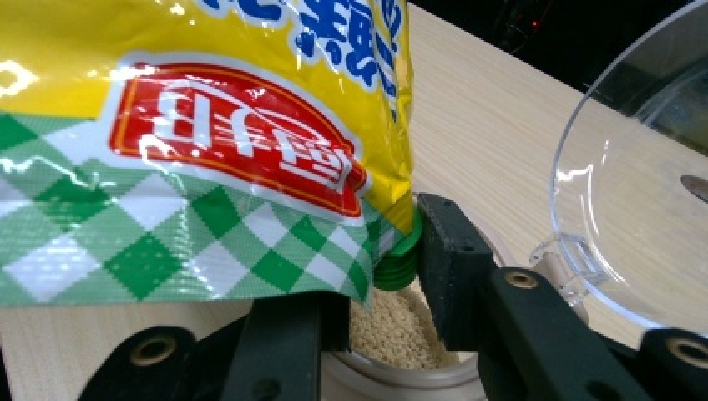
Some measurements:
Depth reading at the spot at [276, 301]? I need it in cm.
6.4 centimeters

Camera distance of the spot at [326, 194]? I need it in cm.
6.3 centimeters

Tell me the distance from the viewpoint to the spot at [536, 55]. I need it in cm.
180.2 centimeters

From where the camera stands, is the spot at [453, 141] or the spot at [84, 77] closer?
the spot at [84, 77]

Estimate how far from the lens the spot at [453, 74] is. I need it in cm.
44.7 centimeters

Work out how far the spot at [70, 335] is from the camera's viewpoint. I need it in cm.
16.7 centimeters

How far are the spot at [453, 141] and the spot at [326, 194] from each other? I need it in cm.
29.9 centimeters

